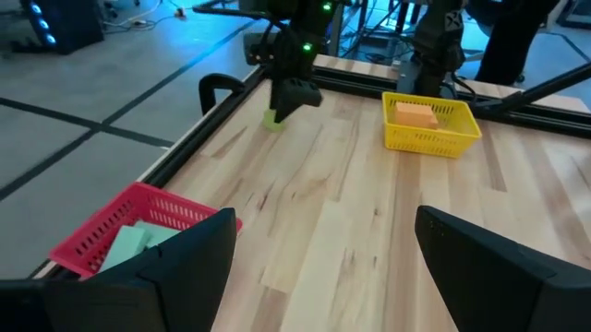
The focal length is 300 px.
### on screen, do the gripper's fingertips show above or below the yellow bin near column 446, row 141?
below

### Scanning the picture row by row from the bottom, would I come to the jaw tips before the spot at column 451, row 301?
no

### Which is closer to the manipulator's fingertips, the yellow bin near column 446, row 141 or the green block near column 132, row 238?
the green block

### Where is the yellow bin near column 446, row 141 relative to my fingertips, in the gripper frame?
22.9 cm right; 6.8 cm down; 37.5 cm forward

